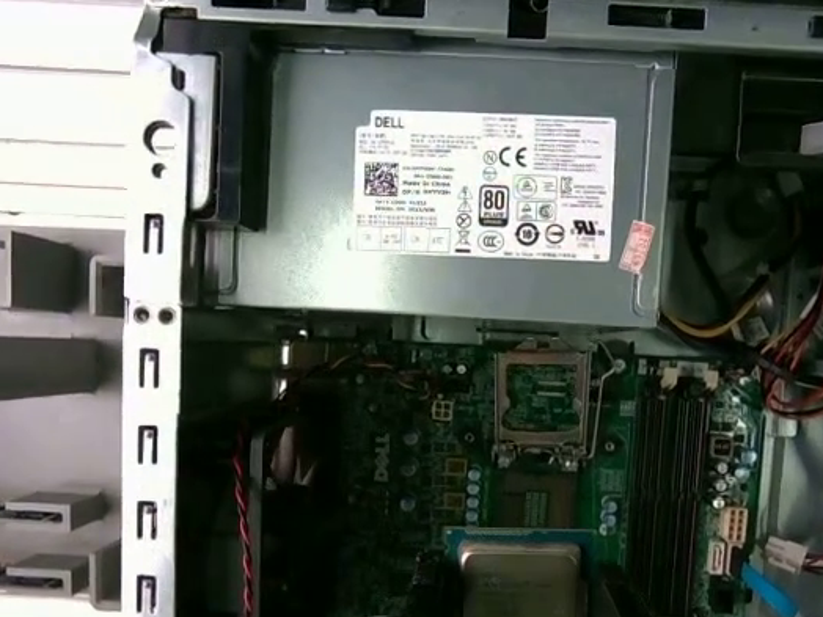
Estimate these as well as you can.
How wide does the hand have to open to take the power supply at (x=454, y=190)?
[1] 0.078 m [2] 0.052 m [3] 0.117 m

[1]

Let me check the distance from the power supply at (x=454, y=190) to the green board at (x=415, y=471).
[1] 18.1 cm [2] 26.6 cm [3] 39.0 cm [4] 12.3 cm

[1]

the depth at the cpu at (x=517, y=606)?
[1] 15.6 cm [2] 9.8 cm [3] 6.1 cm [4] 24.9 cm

[1]

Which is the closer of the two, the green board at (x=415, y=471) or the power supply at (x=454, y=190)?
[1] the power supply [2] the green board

[1]

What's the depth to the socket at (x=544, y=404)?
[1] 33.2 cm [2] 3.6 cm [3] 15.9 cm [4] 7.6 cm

[1]

